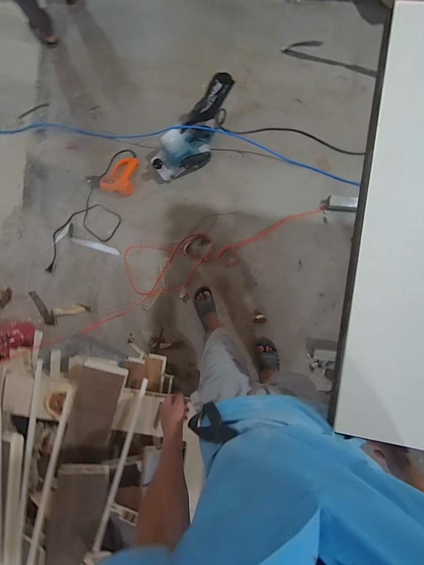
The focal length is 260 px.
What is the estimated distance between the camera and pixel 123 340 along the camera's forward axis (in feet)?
4.69

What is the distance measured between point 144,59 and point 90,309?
1542 mm

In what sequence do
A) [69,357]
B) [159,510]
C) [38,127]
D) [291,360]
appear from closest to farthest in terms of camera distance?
[159,510]
[69,357]
[291,360]
[38,127]

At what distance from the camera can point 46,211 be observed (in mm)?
1547

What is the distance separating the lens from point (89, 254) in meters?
1.49

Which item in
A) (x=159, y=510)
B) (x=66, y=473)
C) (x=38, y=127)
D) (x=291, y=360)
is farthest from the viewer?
(x=38, y=127)

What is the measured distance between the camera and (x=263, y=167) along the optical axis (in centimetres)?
140.1

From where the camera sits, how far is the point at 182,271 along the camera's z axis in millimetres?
1407

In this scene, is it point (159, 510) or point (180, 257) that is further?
point (180, 257)

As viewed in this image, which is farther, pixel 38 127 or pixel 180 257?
pixel 38 127

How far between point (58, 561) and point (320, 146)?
204.9cm

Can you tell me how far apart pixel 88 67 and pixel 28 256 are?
1172 mm

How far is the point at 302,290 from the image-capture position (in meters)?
1.36

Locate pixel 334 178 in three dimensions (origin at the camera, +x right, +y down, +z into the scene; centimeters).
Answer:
(58.6, -50.0, 127.2)

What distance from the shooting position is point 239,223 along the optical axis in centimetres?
139.5

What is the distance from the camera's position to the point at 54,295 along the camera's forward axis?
4.872 ft

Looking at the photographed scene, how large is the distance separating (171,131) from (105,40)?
92.5 centimetres

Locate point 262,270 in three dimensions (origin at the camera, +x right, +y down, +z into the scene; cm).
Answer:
(26.3, -6.5, 138.3)

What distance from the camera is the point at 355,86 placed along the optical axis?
130.3 centimetres

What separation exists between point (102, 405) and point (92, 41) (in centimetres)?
204.6

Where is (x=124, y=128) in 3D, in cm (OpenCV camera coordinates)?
(-51.4, -91.2, 156.2)

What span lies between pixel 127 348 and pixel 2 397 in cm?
54.2

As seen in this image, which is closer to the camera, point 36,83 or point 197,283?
point 197,283
